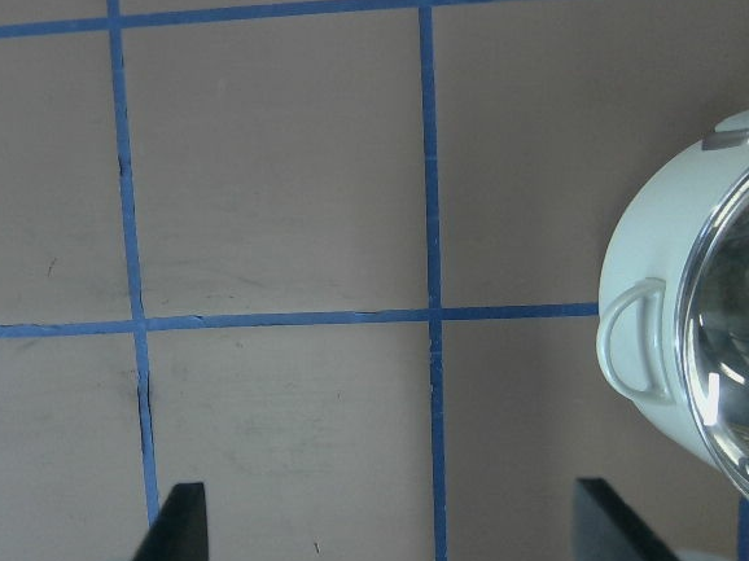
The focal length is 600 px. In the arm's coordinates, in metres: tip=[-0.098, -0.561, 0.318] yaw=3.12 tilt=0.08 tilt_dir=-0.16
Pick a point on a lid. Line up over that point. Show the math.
Lid: at (725, 270)
Going straight down, the gripper lands at: (386, 314)
Offset right in the image ≈ 0.232 m
Offset up in the image ≈ 0.037 m
Image right, in the arm's axes = (cos(yaw), sin(yaw)) = (cos(3.12), sin(3.12)) = (-1.000, 0.022)
Image up, in the arm's axes = (-sin(yaw), cos(yaw)) = (-0.022, -1.000)
Move = offset right * image right + offset up * image up = 0.232 * (-1.000, 0.022) + 0.037 * (-0.022, -1.000) = (-0.233, -0.032) m
New position = tip + move = (-0.098, -0.561) + (-0.233, -0.032) = (-0.331, -0.593) m
Length of the move = sqrt((-0.233)^2 + (-0.032)^2) = 0.235 m
Already lined up (within 0.02 m)? 0.235 >= 0.02, so no
